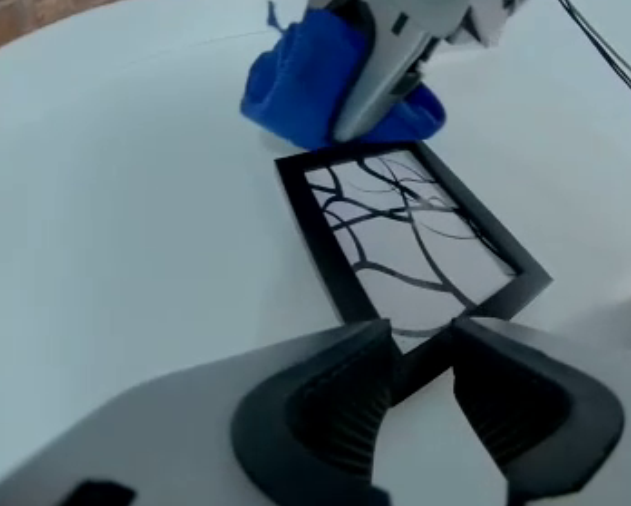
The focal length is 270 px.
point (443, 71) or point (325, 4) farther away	Point (443, 71)
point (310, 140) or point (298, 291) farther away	Point (310, 140)
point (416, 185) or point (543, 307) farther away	Point (416, 185)
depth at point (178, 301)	14 cm
